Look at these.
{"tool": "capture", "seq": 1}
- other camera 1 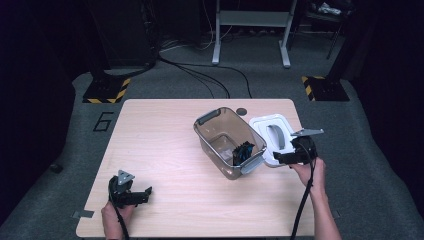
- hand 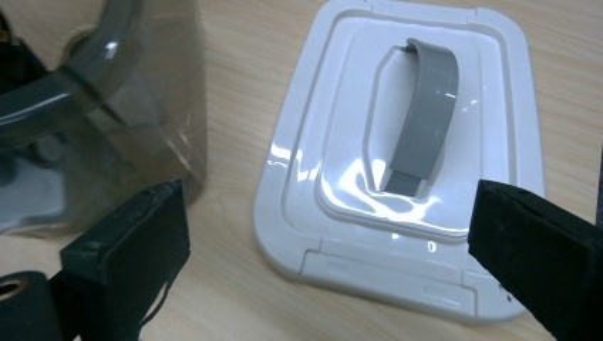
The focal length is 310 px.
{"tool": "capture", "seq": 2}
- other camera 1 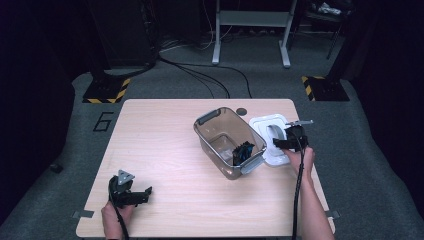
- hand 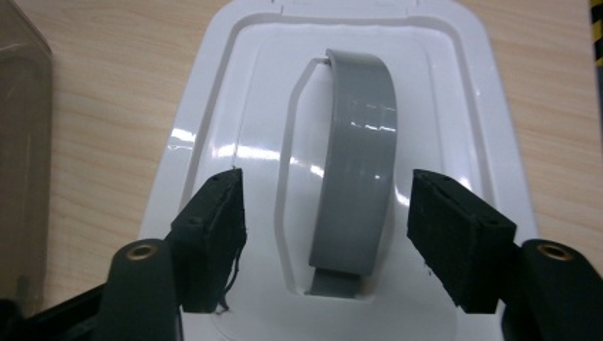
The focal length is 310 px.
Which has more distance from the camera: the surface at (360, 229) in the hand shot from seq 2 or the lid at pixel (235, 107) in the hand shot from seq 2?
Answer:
the lid at pixel (235, 107) in the hand shot from seq 2
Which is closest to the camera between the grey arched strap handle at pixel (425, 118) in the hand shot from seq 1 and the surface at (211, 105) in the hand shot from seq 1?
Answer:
the grey arched strap handle at pixel (425, 118) in the hand shot from seq 1
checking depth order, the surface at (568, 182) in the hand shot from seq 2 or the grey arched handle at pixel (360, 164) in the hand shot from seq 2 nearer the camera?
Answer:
the grey arched handle at pixel (360, 164) in the hand shot from seq 2
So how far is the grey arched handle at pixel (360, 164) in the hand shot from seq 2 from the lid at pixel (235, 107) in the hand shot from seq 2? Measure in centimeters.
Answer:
approximately 9 centimeters
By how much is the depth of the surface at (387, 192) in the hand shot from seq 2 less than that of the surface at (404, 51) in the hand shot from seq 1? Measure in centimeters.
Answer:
13 centimeters
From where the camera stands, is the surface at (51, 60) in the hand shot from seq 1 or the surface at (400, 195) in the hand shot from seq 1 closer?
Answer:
the surface at (400, 195) in the hand shot from seq 1
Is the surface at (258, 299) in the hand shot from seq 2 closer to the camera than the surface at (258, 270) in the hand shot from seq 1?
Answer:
yes
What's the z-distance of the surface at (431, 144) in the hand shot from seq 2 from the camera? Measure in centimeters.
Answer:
approximately 16 centimeters
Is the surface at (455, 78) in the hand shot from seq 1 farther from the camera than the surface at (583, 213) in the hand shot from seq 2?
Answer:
yes
